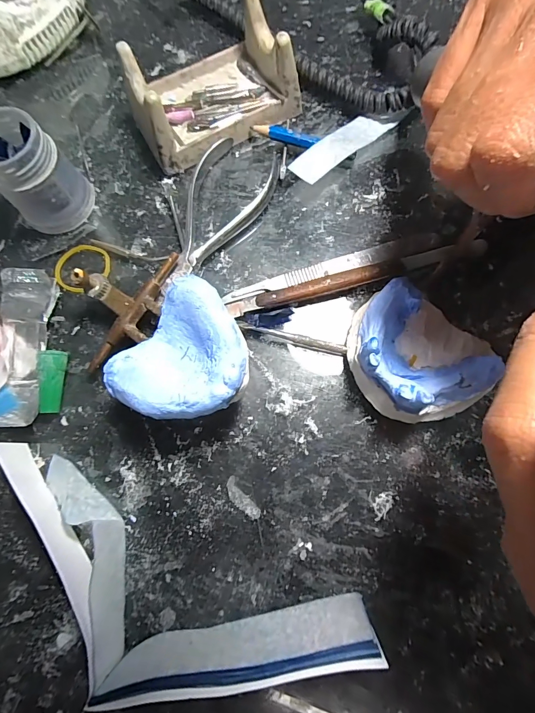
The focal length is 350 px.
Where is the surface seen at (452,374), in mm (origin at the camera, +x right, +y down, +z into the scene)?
(89, 9, 169)

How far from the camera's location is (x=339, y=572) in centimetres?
16.7

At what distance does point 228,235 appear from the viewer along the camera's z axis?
0.683 ft

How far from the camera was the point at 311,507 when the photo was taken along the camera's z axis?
17.5 centimetres

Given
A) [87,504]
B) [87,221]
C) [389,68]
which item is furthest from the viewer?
[389,68]

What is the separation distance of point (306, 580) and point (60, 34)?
1.229ft

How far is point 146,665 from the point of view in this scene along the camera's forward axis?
146 millimetres

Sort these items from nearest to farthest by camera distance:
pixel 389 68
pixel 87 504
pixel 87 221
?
pixel 87 504, pixel 87 221, pixel 389 68

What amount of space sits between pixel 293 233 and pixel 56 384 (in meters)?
0.158

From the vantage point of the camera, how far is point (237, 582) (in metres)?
0.167

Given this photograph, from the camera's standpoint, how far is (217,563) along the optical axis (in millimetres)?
170

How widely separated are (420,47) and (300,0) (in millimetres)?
117

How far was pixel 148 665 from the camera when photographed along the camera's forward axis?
145 millimetres

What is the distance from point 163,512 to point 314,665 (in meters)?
0.091

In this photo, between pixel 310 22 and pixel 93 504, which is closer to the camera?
pixel 93 504

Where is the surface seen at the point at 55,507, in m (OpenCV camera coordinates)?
(-0.104, 0.075, 0.173)

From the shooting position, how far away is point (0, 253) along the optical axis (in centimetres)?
21.6

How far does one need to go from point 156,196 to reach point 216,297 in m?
0.106

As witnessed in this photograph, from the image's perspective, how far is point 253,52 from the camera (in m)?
0.229

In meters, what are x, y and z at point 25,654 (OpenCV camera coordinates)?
(-0.111, 0.137, 0.162)

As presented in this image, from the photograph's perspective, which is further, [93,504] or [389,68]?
[389,68]

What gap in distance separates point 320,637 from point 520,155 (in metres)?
0.183

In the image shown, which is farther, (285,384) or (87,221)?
(87,221)
